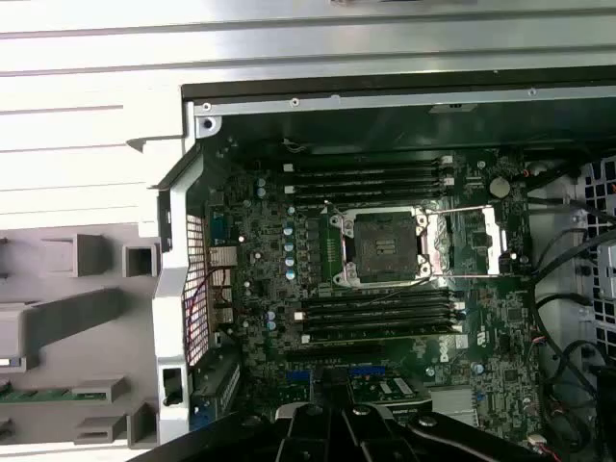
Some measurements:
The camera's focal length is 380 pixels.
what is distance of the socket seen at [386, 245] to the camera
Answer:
36.2 cm
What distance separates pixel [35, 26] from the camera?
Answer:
38.3 cm
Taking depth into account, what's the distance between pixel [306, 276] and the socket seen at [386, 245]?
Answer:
8.1 cm
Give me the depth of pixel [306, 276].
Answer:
36.1 cm
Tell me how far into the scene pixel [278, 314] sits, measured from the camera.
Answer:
35.9 cm
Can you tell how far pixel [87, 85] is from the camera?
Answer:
38.3 cm
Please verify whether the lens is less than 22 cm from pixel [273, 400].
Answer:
nope
